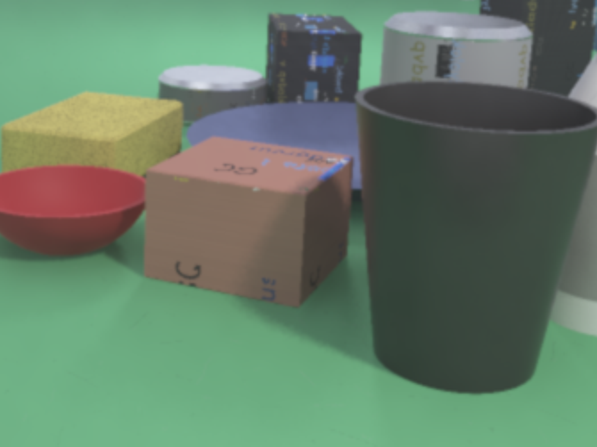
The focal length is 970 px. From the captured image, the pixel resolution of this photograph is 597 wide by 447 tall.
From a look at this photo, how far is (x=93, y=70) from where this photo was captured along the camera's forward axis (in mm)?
928

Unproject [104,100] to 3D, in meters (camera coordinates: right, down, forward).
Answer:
(-0.125, -0.080, 0.615)

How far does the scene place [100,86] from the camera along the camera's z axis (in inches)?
33.70

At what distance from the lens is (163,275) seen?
1.447ft

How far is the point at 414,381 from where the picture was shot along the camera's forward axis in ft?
1.20

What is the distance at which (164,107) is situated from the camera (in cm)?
60.4

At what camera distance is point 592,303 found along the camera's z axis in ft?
1.34

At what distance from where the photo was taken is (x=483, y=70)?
406 millimetres

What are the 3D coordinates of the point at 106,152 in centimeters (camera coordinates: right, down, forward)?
(-10.6, -4.0, 52.8)

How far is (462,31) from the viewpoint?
0.40 metres

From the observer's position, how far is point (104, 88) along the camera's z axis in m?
0.85
